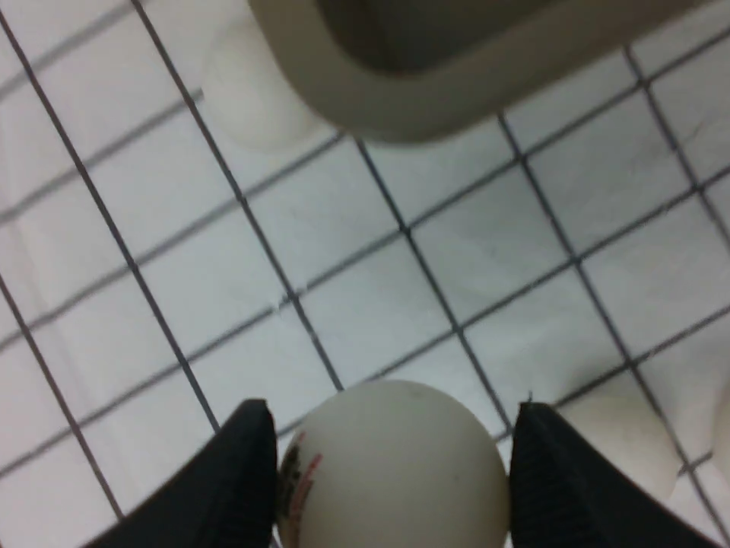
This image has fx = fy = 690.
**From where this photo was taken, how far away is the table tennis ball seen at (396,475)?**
Approximately 111 mm.

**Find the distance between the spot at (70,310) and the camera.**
Approximately 240 mm.

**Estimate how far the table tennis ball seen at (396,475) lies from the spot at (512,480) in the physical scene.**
Approximately 20 mm.

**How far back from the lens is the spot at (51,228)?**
Approximately 240 mm.

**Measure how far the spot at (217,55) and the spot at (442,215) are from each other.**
Approximately 92 mm.

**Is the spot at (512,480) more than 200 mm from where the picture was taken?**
No.

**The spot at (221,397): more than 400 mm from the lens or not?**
No.

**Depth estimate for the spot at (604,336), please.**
Approximately 223 mm.

